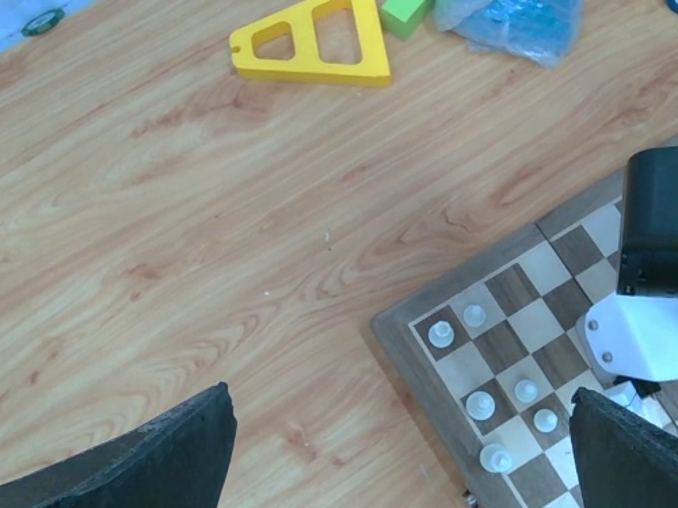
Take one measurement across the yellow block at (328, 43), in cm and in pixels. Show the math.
Actual size ≈ 12.5 cm
Edge pixels: (231, 43), (384, 43)
Size in pixels = 384 − 231 = 153 px
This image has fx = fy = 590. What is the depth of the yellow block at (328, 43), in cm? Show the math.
Depth = focal length × actual size / size in pixels = 590 × 12.5 / 153 = 48.2 cm
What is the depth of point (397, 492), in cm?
42.4
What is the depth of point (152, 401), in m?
0.44
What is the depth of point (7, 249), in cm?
46.1
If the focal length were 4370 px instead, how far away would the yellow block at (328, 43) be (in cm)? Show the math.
Depth = focal length × actual size / size in pixels = 4370 × 12.5 / 153 = 357.0 cm
